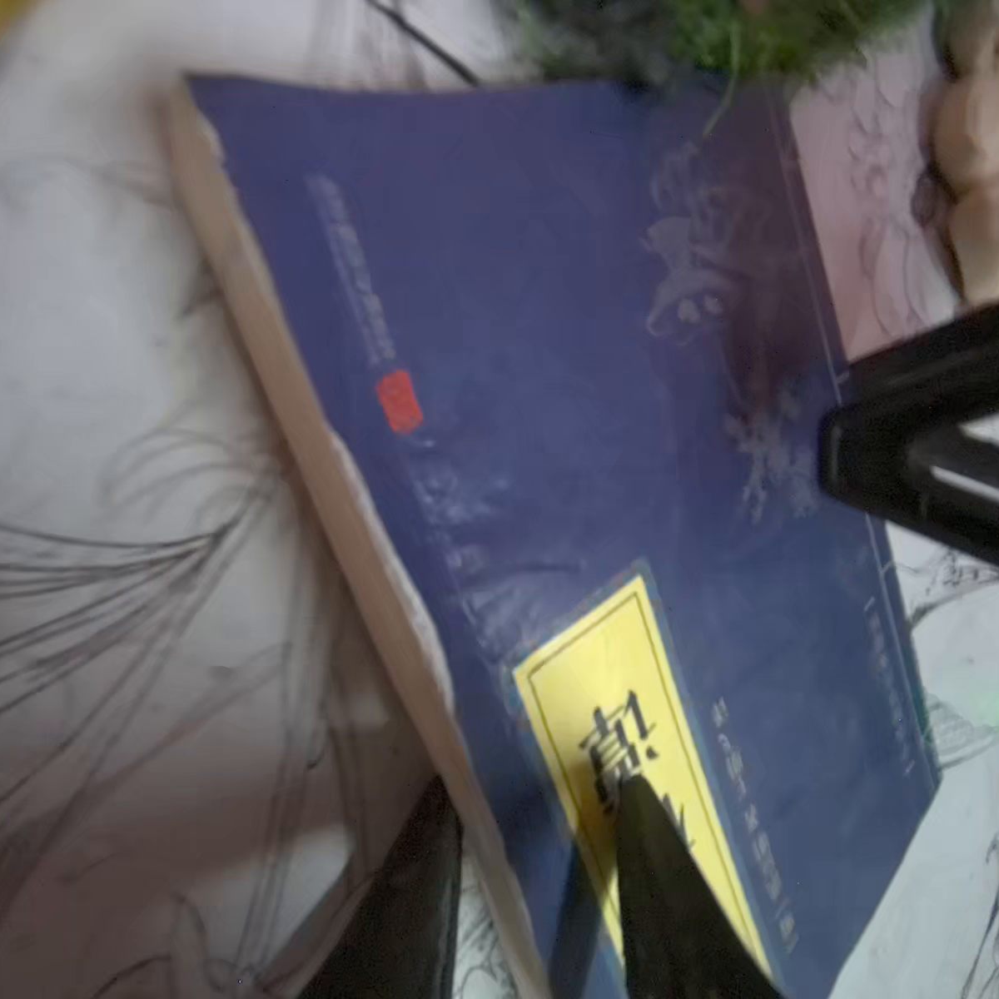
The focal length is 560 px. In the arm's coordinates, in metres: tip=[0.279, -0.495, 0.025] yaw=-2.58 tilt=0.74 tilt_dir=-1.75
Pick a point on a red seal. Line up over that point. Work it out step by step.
Red seal: at (400, 400)
Going straight down, the gripper lands at: (544, 806)
Error right in the picture ≈ -0.028 m
Error up in the picture ≈ 0.061 m
Picture right, in the arm's axes = (cos(yaw), sin(yaw)) = (cos(-2.58), sin(-2.58)) = (-0.846, -0.533)
Picture up, in the arm's axes = (-sin(yaw), cos(yaw)) = (0.533, -0.846)
Move = error right · picture right + error up · picture up = -0.028 · (-0.846, -0.533) + 0.061 · (0.533, -0.846) = (0.056, -0.037) m
New position = tip + move = (0.279, -0.495) + (0.056, -0.037) = (0.335, -0.532) m
Length of the move = √(0.056² + (-0.037)²) = 0.067 m
Lined up to begin with (within 0.02 m)? 0.067 ≥ 0.02, so no
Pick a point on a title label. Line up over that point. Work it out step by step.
Title label: at (593, 674)
Going straight down, the gripper lands at: (544, 806)
Error right in the picture ≈ 0.005 m
Error up in the picture ≈ 0.022 m
Picture right, in the arm's axes = (cos(yaw), sin(yaw)) = (cos(-2.58), sin(-2.58)) = (-0.846, -0.533)
Picture up, in the arm's axes = (-sin(yaw), cos(yaw)) = (0.533, -0.846)
Move = error right · picture right + error up · picture up = 0.005 · (-0.846, -0.533) + 0.022 · (0.533, -0.846) = (0.007, -0.021) m
New position = tip + move = (0.279, -0.495) + (0.007, -0.021) = (0.286, -0.516) m
Length of the move = √(0.007² + (-0.021)²) = 0.022 m
Lined up to begin with (within 0.02 m)? 0.022 ≥ 0.02, so no
